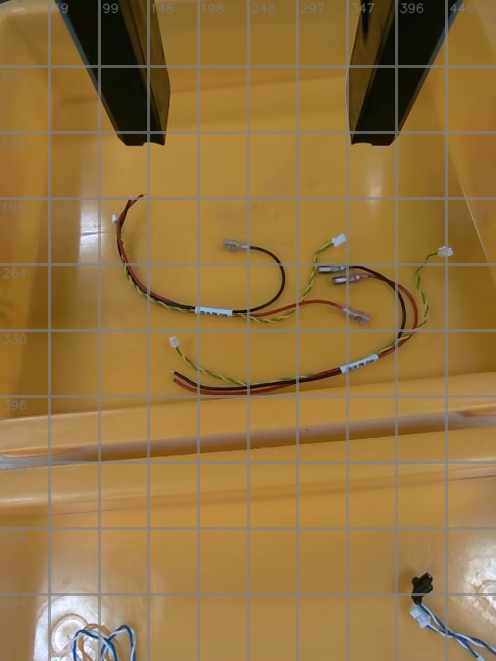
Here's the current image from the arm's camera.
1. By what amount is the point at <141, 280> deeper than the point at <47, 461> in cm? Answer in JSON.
{"estimate_cm": 9.7}
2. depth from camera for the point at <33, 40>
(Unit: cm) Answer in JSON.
{"estimate_cm": 29.4}
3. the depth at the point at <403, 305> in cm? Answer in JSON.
{"estimate_cm": 24.9}
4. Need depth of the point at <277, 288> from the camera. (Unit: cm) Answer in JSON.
{"estimate_cm": 25.8}
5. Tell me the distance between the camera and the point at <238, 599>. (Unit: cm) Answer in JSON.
{"estimate_cm": 19.5}
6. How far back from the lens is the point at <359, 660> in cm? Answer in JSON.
{"estimate_cm": 18.4}
